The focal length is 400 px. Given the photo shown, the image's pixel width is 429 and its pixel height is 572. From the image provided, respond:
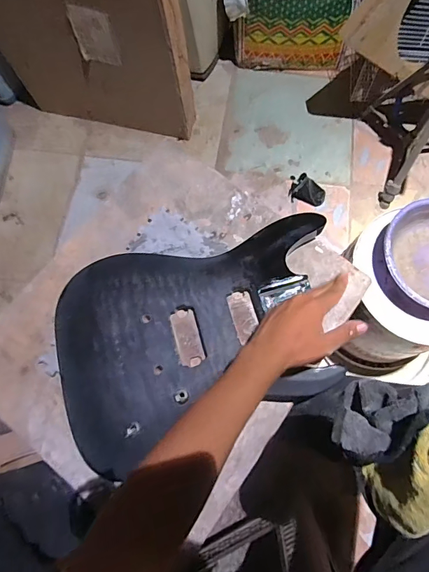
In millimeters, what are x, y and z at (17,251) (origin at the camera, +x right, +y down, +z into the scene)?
(-532, -100, 1135)

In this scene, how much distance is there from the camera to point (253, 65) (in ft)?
3.956

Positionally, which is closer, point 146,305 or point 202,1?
point 146,305

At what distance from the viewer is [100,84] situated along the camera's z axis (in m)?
1.030

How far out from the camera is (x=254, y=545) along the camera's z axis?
0.956 m

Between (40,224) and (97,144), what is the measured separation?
28.8 centimetres

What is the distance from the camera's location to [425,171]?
1117 millimetres

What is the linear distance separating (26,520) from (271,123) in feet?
3.571

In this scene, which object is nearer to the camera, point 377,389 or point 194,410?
point 377,389

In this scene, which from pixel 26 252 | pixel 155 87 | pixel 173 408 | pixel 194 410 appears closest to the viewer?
pixel 194 410

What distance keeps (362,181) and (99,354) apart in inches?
34.87

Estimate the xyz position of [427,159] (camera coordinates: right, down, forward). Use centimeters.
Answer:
(64.4, -38.1, 112.0)

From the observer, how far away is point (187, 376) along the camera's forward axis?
0.567 metres

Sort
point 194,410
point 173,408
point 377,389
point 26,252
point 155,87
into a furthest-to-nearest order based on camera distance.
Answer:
point 26,252, point 155,87, point 173,408, point 194,410, point 377,389

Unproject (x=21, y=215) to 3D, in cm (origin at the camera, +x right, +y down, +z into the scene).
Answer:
(-54.1, -20.6, 116.4)

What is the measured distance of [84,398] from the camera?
580mm

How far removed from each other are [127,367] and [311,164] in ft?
2.780

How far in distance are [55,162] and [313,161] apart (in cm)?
76.3

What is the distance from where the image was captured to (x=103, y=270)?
2.000ft

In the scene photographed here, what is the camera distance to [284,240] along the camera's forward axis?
60.7 cm

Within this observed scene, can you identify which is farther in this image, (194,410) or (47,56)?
(47,56)

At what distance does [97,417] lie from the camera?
0.573 meters

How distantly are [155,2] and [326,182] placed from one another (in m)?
0.643
